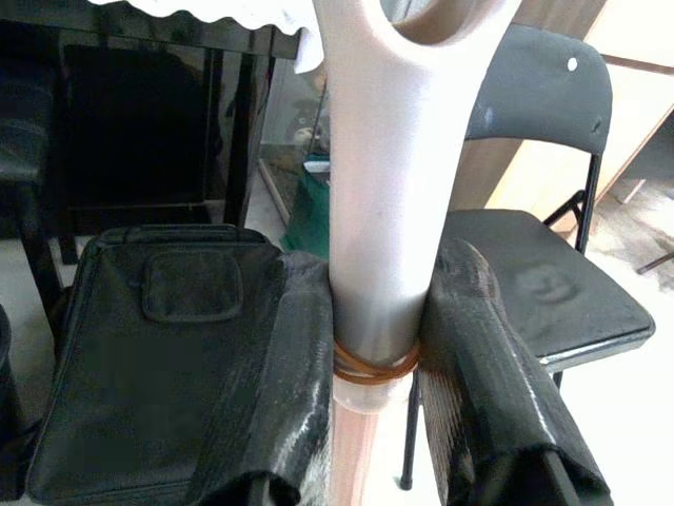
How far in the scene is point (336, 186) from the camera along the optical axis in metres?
0.08

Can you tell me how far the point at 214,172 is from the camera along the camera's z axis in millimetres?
1065

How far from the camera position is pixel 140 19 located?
0.52 m

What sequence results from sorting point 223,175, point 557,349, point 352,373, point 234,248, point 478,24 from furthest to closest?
point 223,175 > point 234,248 > point 557,349 > point 352,373 > point 478,24

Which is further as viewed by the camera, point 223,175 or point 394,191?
point 223,175

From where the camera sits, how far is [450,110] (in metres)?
0.07

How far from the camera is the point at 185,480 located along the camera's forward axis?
54.1 cm

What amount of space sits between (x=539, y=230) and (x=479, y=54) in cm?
94.6

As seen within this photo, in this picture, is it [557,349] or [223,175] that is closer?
[557,349]

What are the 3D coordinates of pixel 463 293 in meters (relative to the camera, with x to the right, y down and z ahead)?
(0.023, 0.008, 0.079)

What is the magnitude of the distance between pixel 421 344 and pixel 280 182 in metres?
1.28

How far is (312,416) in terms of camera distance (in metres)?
0.06

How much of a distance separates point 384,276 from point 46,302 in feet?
2.68

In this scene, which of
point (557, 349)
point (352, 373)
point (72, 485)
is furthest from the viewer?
point (557, 349)

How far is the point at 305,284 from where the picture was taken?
87 mm

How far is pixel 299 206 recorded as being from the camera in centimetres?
114.3

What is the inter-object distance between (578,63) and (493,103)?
0.21 meters

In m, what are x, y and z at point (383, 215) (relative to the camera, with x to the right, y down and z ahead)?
(0.007, -0.006, 0.070)

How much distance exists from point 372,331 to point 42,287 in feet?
2.60

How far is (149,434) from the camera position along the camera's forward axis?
56.2cm

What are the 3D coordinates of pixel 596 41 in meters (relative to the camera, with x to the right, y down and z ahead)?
(0.600, -0.491, 0.999)

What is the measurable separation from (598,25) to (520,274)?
0.64 metres
